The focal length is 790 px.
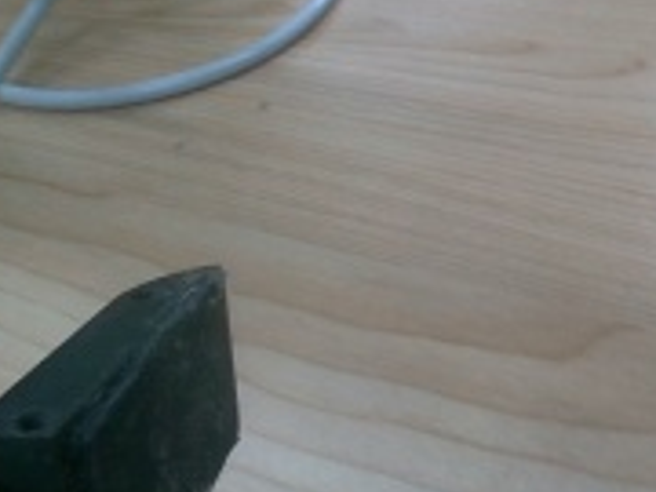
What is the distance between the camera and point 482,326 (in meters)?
0.167

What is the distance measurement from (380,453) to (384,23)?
0.152 meters

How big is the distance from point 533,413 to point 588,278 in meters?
0.037

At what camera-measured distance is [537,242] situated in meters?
0.180

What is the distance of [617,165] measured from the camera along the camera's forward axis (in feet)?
0.630

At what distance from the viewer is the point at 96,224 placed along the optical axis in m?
0.212

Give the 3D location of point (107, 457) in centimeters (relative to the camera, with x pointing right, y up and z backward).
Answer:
(-1.9, -1.8, -7.3)

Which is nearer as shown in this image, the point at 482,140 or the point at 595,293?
the point at 595,293

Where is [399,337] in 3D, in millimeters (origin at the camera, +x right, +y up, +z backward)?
(16, -19, -169)

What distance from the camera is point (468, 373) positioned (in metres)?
0.159

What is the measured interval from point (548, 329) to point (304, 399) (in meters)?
0.053

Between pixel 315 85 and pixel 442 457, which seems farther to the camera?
pixel 315 85

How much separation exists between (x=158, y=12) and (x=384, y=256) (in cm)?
14.1

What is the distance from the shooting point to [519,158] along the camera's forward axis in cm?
20.1

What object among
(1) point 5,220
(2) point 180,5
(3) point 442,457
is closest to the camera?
(3) point 442,457

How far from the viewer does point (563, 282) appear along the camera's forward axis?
0.559 ft

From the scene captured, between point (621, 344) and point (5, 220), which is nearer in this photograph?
point (621, 344)

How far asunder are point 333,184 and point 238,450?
0.249 feet

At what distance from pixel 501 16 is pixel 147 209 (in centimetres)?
12.3

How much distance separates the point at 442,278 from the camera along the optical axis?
17.8 centimetres

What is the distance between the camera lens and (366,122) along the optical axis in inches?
8.72

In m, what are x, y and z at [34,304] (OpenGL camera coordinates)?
(-0.065, -0.014, -0.196)

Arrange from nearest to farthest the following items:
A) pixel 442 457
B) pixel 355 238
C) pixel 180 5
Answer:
pixel 442 457 < pixel 355 238 < pixel 180 5
